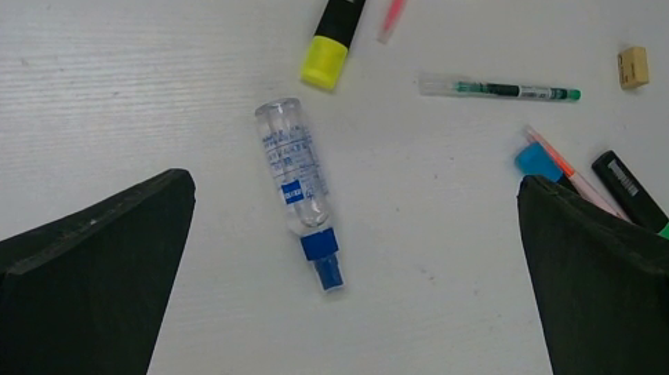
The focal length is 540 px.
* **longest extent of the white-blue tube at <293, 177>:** 5.1 inches
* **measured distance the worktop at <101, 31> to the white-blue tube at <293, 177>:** 6.5 inches
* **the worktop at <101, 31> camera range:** 14.2 inches
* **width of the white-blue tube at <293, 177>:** 1.2 inches
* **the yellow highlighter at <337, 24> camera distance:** 15.5 inches
